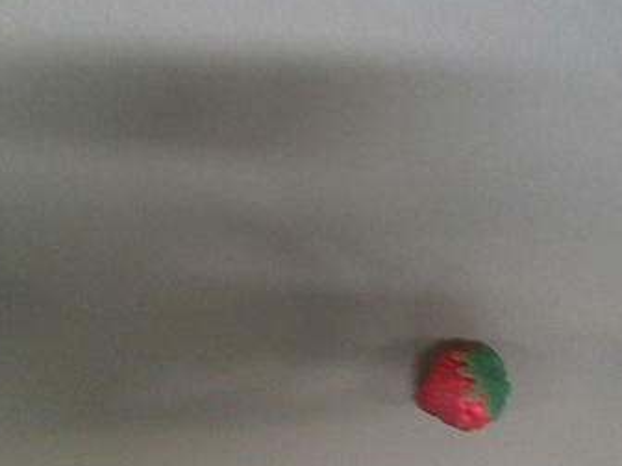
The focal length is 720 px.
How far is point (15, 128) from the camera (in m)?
0.254
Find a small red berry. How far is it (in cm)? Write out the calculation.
Position in the image: (461, 387)
Edges: (424, 363), (505, 404)
Size in pixels = sqrt((505 - 424)**2 + (404 - 363)**2) = 91 px
Real size ~ 3.5 cm
Depth = focal length * real size / size in pixels = 720 * 3.5 / 91 = 27.7 cm
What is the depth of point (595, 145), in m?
0.265
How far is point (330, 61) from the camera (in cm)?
25.2
